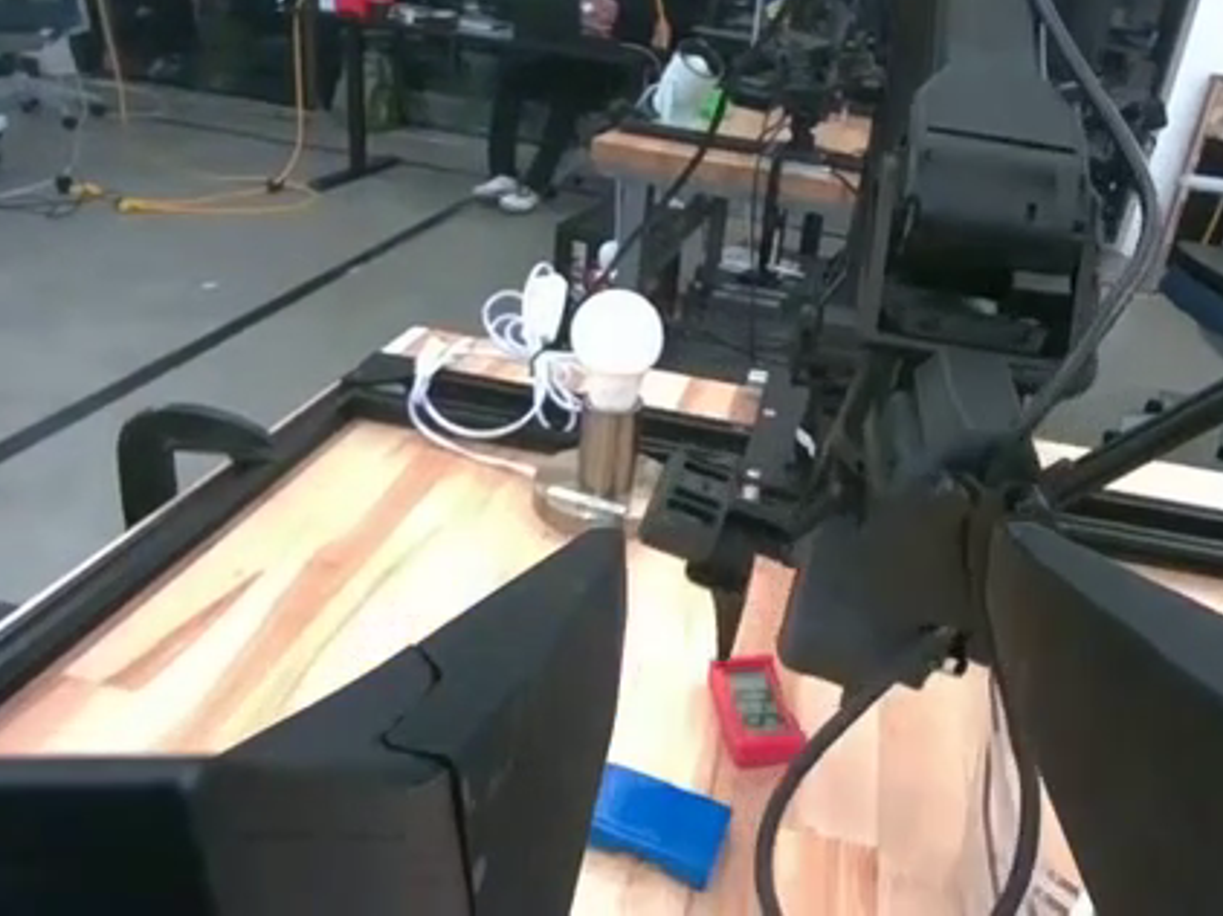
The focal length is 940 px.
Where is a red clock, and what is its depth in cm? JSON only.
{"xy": [766, 740], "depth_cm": 45.7}
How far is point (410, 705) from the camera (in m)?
0.064
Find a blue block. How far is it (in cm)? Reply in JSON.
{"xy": [662, 824], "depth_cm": 40.0}
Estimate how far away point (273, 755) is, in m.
0.056
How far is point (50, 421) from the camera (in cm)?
239.5
